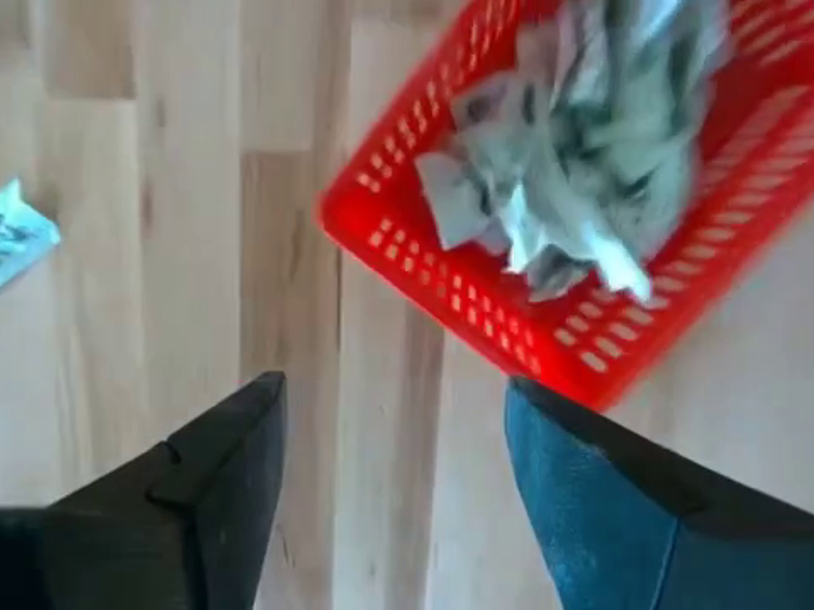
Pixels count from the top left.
> If I wanted my jaws lined up with the basket at (804, 83), how far would I slide sideways? Reply in plain English.
The lateral move that lines the hand up with the basket at (804, 83) is 14.3 cm to the right.
> What distance along the pointing axis separates the jaws from the basket at (804, 83)? Reply in plain English.
In the gripper's forward direction, the gap from the tips to the basket at (804, 83) measures 10.4 cm.
> Please report the up or down distance, in the wrist camera image, between the gripper's pointing line and the basket at (804, 83). Reply in plain English.
Aligning the fingers with the basket at (804, 83), as seen in the wrist camera, takes a vertical move of 6.5 cm up.
